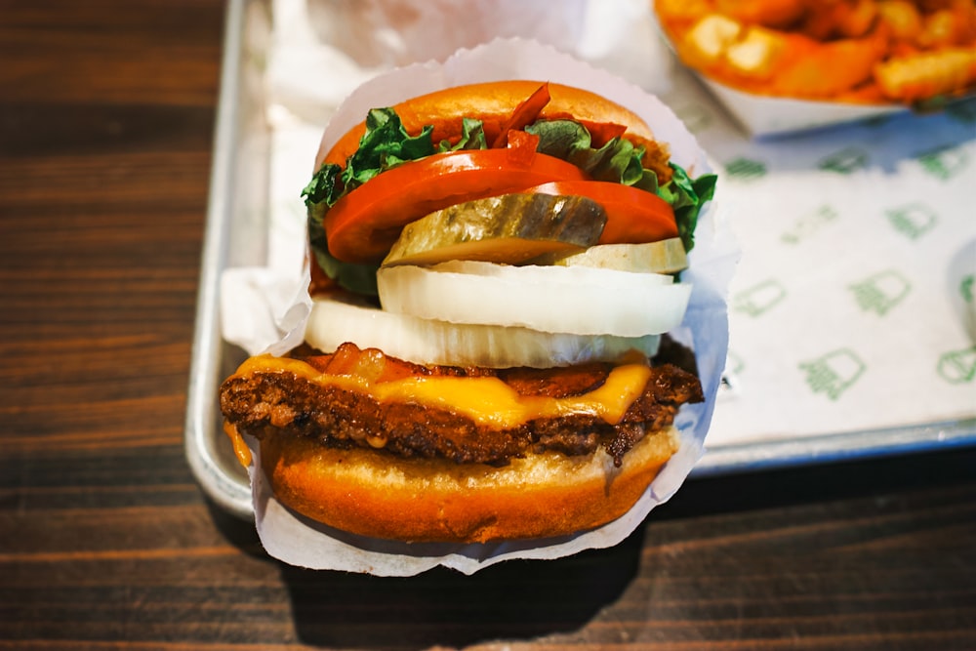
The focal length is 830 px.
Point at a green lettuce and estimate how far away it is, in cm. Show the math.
Location: (550, 143)
Opposite edges: (302, 190), (714, 176)
Size in pixels = sqrt((714 - 302)^2 + (190 - 176)^2) = 412 px
Actual size ≈ 10.2 cm
Distance = focal length * actual size / size in pixels = 830 * 10.2 / 412 = 20.5 cm
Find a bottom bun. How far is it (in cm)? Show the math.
Location: (460, 489)
Opposite edges: (272, 489), (644, 489)
Size in pixels = 644 - 272 = 372 px
Actual size ≈ 8.8 cm
Distance = focal length * actual size / size in pixels = 830 * 8.8 / 372 = 19.6 cm
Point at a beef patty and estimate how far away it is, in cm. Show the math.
Location: (443, 426)
Opposite edges: (221, 406), (701, 398)
Size in pixels = sqrt((701 - 221)^2 + (406 - 398)^2) = 480 px
Actual size ≈ 11.0 cm
Distance = focal length * actual size / size in pixels = 830 * 11.0 / 480 = 19.0 cm
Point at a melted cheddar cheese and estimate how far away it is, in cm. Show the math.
Location: (477, 393)
Opposite edges: (237, 373), (632, 402)
Size in pixels = sqrt((632 - 237)^2 + (402 - 373)^2) = 396 px
Actual size ≈ 9.1 cm
Distance = focal length * actual size / size in pixels = 830 * 9.1 / 396 = 19.1 cm
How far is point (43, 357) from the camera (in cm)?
27.9
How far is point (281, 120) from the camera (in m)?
0.317
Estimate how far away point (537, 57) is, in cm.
23.3
